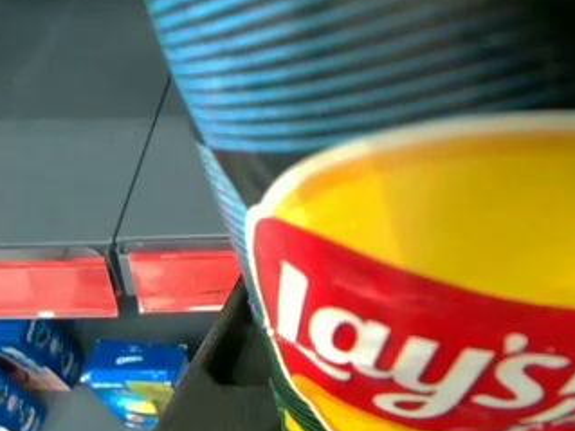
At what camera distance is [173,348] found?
0.690 m

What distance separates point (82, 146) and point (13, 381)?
42.8 centimetres

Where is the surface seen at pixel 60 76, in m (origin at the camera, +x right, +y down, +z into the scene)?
(-0.183, -0.114, 0.525)

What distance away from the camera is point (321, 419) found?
7.0cm

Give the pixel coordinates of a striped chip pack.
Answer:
(516, 316)

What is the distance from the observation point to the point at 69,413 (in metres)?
0.808

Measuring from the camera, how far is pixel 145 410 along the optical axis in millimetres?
726

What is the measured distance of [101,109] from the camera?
49.1 centimetres

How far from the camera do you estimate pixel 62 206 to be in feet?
1.396

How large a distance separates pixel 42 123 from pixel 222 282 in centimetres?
20.5

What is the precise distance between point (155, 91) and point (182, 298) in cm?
18.3

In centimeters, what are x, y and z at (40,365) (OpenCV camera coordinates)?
(-29.7, 18.4, 78.2)

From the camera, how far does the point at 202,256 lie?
0.389 m

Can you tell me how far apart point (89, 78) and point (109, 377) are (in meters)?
0.328

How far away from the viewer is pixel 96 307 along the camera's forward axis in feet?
1.374
